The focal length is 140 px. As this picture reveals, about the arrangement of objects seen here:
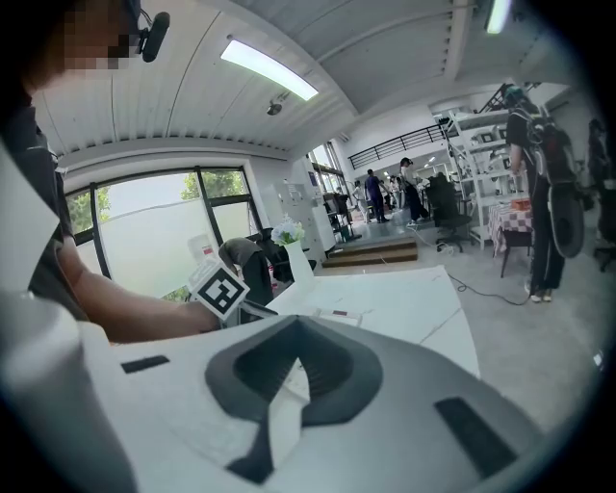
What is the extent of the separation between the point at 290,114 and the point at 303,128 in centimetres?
60.1

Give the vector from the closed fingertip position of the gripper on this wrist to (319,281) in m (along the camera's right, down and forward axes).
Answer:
(0.084, 0.128, 0.612)

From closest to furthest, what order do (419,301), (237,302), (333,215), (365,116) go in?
(237,302)
(419,301)
(365,116)
(333,215)

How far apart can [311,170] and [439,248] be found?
12.420 feet

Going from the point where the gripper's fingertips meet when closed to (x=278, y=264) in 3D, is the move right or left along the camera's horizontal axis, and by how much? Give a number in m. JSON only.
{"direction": "left", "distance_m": 0.327}

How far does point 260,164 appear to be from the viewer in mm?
2735

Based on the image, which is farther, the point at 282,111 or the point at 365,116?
the point at 365,116

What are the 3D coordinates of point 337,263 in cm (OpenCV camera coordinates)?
(65.9, 34.7, 280.2)

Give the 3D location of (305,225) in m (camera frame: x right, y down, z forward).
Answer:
(0.034, -0.390, 2.818)

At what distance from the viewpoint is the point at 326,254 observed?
3.241 meters

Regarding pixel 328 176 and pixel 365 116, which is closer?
pixel 365 116

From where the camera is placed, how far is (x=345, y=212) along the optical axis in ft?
13.853

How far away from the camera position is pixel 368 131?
4.187 m

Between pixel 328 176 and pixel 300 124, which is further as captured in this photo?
pixel 328 176

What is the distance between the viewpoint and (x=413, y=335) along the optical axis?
0.251m

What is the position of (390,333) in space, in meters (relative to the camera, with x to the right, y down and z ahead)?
(0.207, 0.210, 0.286)

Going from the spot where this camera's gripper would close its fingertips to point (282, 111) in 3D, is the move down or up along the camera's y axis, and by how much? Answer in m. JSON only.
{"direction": "up", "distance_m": 2.236}

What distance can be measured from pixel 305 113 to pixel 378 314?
304.0 cm

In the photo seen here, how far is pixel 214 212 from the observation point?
2253 millimetres

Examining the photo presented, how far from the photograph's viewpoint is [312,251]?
287.3 cm

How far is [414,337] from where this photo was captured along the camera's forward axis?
24.5 cm

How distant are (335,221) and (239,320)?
13.611 feet

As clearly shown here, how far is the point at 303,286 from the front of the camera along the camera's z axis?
664 mm

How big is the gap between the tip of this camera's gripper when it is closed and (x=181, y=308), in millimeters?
220

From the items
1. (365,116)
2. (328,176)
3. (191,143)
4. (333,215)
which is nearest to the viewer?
(191,143)

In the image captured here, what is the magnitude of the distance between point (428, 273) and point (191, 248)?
213.0 cm

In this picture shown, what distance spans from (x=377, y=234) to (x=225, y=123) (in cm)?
365.8
